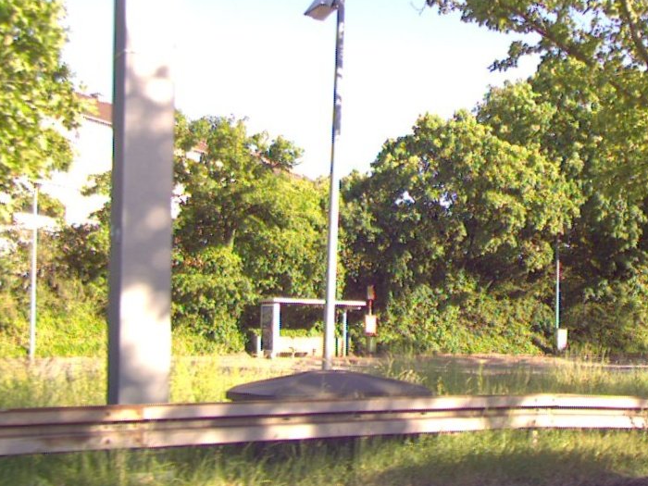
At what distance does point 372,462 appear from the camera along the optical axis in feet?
24.3

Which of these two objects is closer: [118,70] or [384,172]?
[118,70]

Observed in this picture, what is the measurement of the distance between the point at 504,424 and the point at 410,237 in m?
31.7

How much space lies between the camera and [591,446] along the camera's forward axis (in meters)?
8.29

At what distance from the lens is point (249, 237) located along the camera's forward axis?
38.2 meters

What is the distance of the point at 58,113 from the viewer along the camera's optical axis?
1015 cm

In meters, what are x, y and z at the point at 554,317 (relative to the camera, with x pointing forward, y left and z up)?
(45.28, -11.64, -3.60)

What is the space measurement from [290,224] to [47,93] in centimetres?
2837

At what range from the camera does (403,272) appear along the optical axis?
39.2 m

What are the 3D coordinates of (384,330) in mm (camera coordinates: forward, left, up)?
(41157, -2798, -3848)

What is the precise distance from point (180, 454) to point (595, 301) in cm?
4155

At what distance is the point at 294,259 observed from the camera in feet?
123

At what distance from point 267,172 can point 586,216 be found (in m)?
15.7

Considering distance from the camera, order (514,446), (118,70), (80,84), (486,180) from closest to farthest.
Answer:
(118,70) < (514,446) < (80,84) < (486,180)

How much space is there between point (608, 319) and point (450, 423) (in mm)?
41906

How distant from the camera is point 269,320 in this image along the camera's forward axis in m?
36.8

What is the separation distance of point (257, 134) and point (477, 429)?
3157 centimetres

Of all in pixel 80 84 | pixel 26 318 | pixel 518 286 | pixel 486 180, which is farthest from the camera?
pixel 518 286

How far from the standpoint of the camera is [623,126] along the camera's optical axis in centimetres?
1364

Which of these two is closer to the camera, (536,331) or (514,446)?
(514,446)

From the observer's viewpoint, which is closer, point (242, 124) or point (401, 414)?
point (401, 414)

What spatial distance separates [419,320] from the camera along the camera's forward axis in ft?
138

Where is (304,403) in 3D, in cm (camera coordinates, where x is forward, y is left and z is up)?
(731, 15, -125)
